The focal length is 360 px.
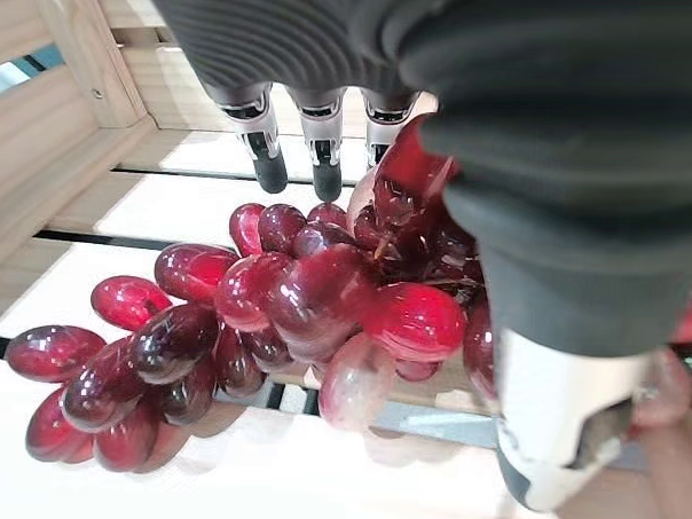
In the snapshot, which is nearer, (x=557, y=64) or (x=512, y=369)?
(x=557, y=64)

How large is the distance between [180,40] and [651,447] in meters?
0.170

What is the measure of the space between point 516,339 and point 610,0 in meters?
0.047

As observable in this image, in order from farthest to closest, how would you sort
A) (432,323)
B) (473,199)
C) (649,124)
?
1. (432,323)
2. (473,199)
3. (649,124)

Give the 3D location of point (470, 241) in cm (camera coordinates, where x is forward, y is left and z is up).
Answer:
(11.4, -3.9, 0.6)

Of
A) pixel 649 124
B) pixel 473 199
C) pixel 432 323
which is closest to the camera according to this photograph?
pixel 649 124

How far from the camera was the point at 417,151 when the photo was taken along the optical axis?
0.358ft

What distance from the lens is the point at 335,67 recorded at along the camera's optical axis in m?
0.080

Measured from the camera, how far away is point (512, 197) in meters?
0.055

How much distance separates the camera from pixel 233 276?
0.121 metres

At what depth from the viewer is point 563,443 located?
0.210ft

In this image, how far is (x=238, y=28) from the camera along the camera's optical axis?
72 millimetres

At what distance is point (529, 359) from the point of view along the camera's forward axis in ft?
0.199

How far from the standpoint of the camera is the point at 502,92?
51 mm

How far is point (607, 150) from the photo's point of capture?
0.040 m

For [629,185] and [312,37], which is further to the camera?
[312,37]

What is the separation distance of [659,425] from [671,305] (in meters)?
0.082

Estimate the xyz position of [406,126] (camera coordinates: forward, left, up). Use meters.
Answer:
(0.119, -0.020, 0.043)

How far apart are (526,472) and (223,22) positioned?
0.352 ft

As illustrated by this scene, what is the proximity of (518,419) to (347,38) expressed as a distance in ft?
0.261

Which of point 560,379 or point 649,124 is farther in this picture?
point 560,379

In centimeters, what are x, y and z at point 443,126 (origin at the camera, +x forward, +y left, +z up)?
(5.8, -1.6, 2.1)
